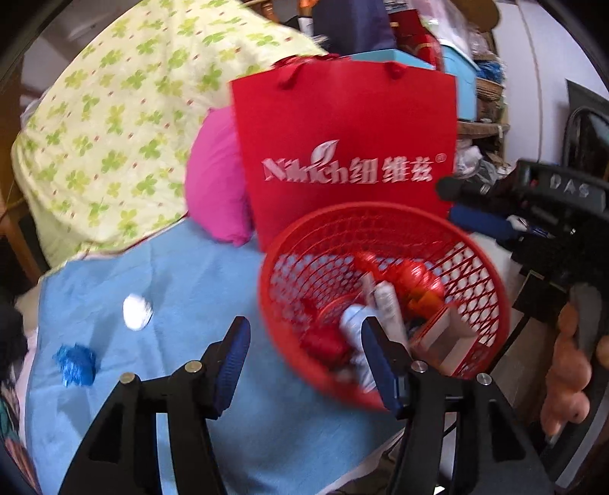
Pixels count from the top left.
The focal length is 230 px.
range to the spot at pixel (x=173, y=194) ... 82 centimetres
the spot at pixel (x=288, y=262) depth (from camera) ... 24 centimetres
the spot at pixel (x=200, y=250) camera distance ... 52 centimetres
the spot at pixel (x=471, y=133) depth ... 69 centimetres
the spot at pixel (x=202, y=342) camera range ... 30 centimetres
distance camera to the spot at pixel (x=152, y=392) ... 6 centimetres
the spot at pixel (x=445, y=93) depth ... 21 centimetres
